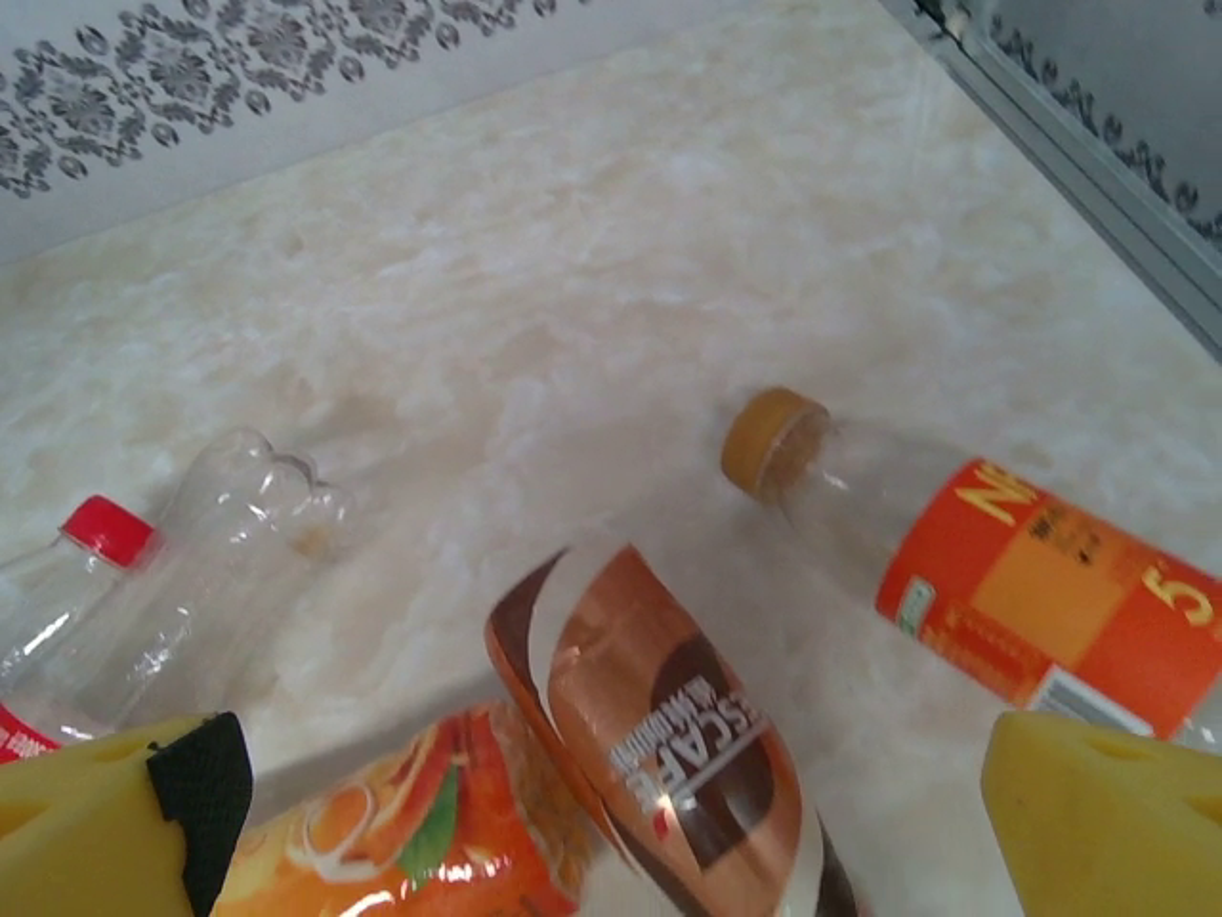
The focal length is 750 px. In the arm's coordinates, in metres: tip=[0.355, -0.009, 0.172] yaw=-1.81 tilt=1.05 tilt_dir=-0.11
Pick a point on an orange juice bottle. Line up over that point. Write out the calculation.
Orange juice bottle: at (1075, 619)
Where the gripper would land: (711, 854)
Error right in the picture: about 0.096 m
Error up in the picture: about 0.049 m
Picture right, in the arm's axes = (cos(yaw), sin(yaw)) = (cos(-1.81), sin(-1.81)) = (-0.237, -0.972)
Picture up, in the arm's axes = (-sin(yaw), cos(yaw)) = (0.972, -0.237)
Move = error right * picture right + error up * picture up = 0.096 * (-0.237, -0.972) + 0.049 * (0.972, -0.237) = (0.025, -0.105) m
Goal = tip + move = (0.355, -0.009) + (0.025, -0.105) = (0.380, -0.114) m
Length of the move = sqrt(0.025^2 + (-0.105)^2) = 0.108 m
Lined up before the move (within 0.02 m)? 0.108 >= 0.02, so no
